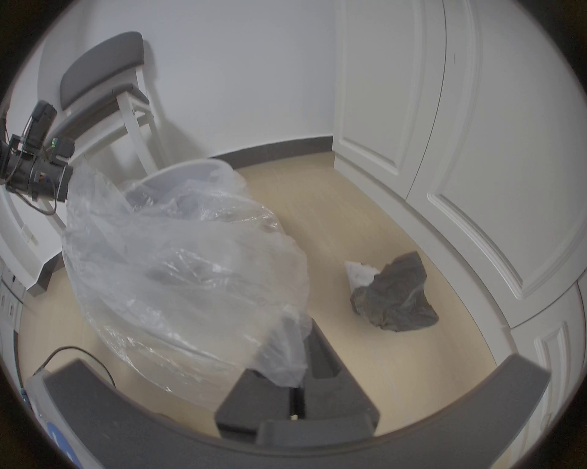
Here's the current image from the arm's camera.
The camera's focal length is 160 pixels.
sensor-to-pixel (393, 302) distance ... 16.0 centimetres
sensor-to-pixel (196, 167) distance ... 20.8 centimetres
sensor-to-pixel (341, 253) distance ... 37.0 centimetres
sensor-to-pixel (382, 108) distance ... 31.1 centimetres
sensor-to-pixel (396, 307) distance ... 15.3 centimetres
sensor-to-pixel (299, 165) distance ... 72.5 centimetres
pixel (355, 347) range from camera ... 22.9 centimetres
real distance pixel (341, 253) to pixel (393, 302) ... 21.4 centimetres
